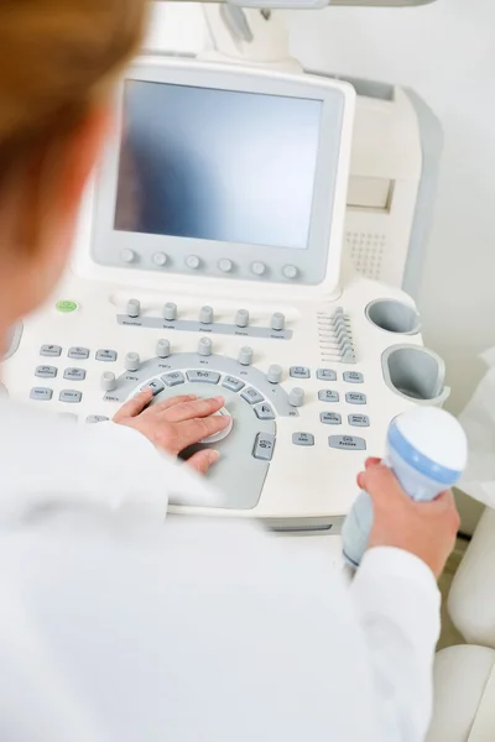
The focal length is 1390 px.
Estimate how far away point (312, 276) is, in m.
1.766
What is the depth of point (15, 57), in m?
0.968
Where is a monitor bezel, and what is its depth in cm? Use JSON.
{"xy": [212, 250], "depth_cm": 174.7}
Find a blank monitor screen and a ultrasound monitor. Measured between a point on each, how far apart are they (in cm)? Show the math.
Blank monitor screen: pixel (217, 165), depth ~ 171.6 cm
Ultrasound monitor: pixel (224, 173), depth ~ 171.9 cm
Offset in the image plane ~ 1.4 cm
Depth offset = 171.9 - 171.6 = 0.3 cm
Total distance = sqrt(offset in the image plane**2 + depth offset**2) = sqrt(1.4**2 + 0.3**2) = 1.4 cm
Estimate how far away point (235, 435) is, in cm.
156.9
